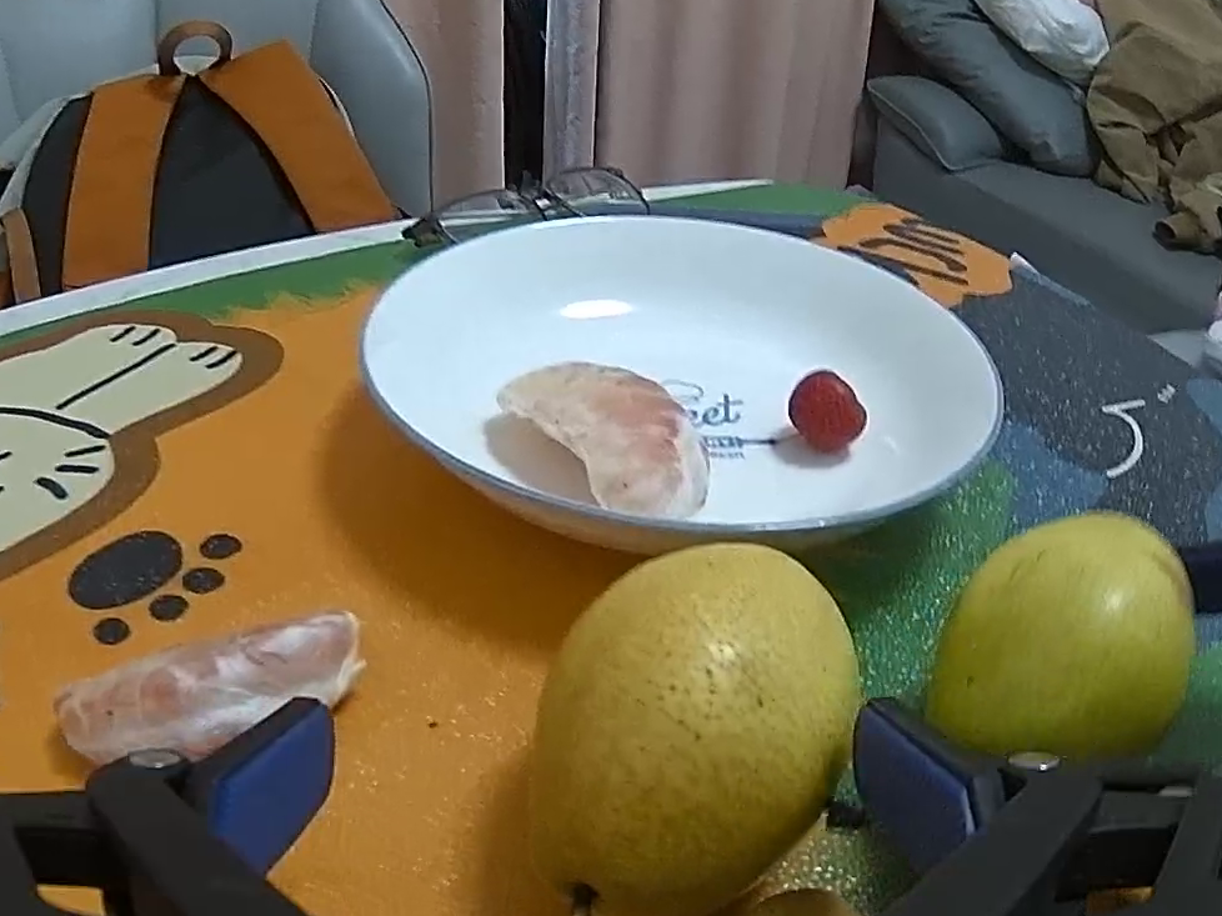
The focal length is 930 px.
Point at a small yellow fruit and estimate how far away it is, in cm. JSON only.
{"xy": [701, 696], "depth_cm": 14.6}
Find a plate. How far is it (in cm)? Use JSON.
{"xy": [715, 308], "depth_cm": 35.6}
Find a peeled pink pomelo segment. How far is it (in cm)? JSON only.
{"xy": [617, 420], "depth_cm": 25.6}
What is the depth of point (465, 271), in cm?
33.0
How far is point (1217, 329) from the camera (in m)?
0.943
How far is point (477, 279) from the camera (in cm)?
33.2
